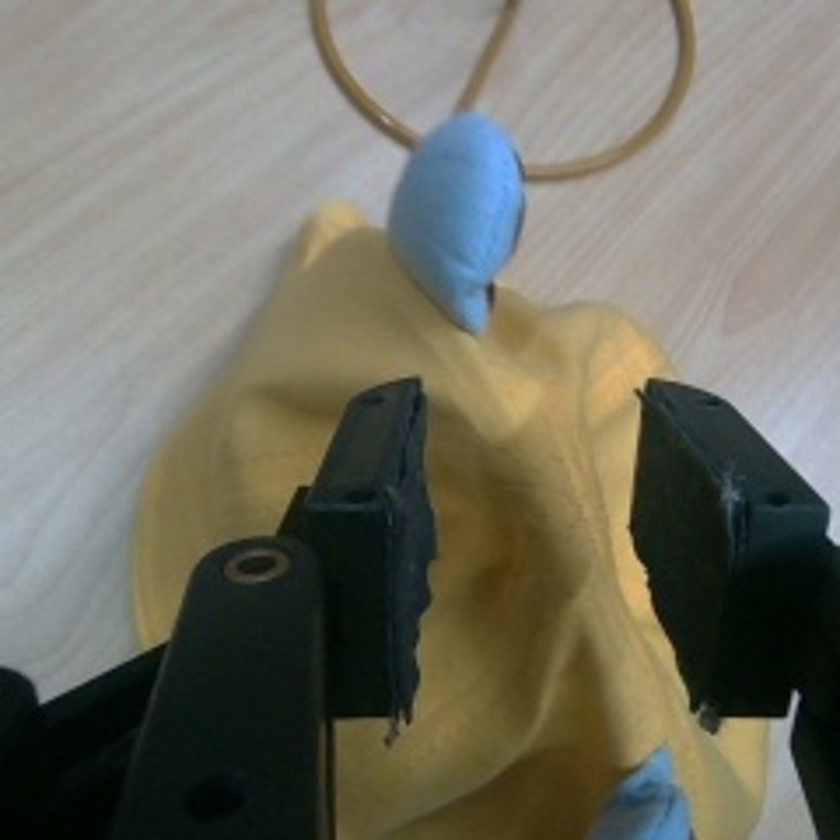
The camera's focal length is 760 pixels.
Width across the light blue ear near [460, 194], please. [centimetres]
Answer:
Looks like 2.1 centimetres.
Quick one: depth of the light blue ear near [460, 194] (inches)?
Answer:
Depth: 4.9 inches.
